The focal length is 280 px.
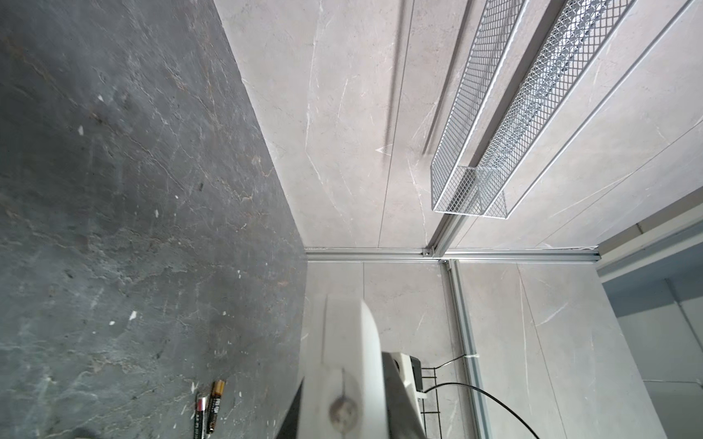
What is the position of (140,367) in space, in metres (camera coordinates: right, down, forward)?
(-0.151, 0.099, 0.199)

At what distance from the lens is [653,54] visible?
0.368 m

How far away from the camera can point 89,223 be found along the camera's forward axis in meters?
0.160

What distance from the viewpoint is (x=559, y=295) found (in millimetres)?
873

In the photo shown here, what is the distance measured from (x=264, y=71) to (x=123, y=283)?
0.318 meters

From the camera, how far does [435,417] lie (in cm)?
73.1

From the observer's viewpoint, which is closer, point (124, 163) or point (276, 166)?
point (124, 163)

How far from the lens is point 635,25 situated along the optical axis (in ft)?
1.113

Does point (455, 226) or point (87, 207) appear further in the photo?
point (455, 226)

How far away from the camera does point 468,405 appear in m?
0.742

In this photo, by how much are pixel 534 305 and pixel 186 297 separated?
958 mm

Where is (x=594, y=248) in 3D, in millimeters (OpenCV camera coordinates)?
(799, 88, 907)

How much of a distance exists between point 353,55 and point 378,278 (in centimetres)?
66.5

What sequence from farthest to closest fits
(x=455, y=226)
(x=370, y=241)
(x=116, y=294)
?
(x=370, y=241) → (x=455, y=226) → (x=116, y=294)

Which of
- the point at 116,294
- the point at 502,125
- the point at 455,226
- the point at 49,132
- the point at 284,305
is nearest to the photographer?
the point at 49,132

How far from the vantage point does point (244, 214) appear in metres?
0.381

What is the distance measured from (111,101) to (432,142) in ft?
1.509

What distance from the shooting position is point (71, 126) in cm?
14.8

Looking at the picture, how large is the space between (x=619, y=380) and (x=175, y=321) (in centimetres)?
107.9

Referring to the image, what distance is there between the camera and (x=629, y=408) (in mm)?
727

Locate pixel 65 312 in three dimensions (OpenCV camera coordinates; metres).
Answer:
(-0.152, 0.046, 0.148)

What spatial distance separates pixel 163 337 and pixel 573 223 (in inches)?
36.88

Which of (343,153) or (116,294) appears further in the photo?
(343,153)
